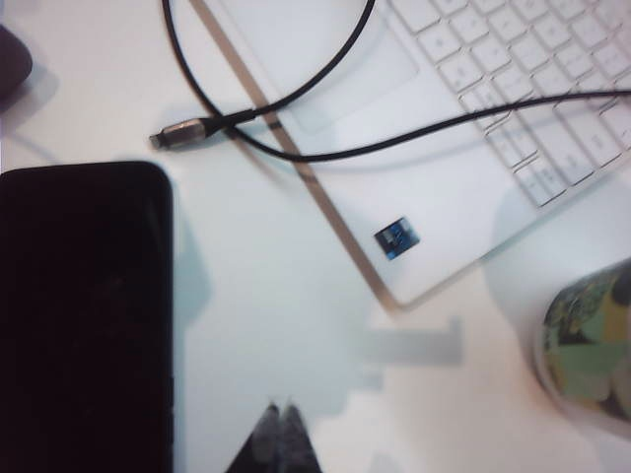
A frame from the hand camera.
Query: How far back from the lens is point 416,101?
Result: 22.6 cm
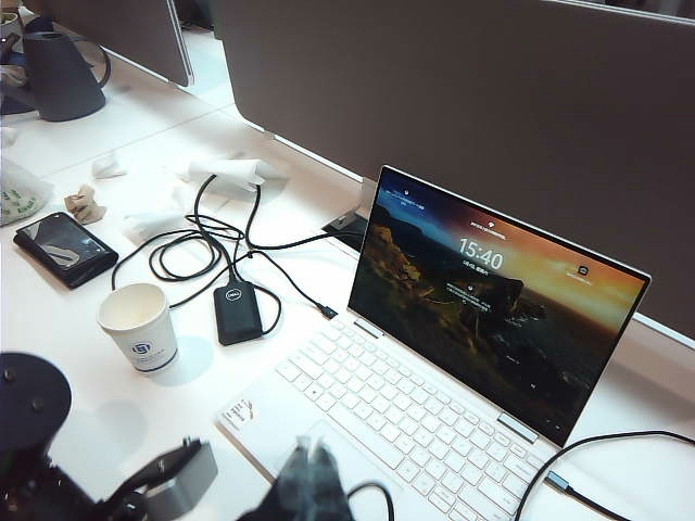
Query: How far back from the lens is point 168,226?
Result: 79.8 cm
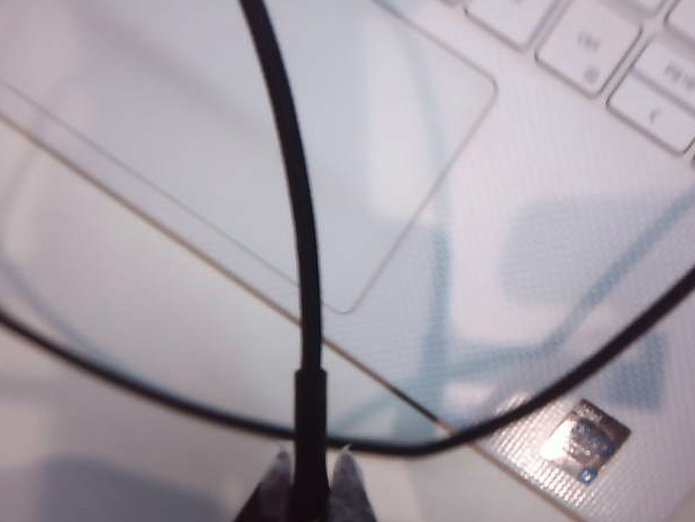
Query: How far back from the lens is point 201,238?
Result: 13.9 cm
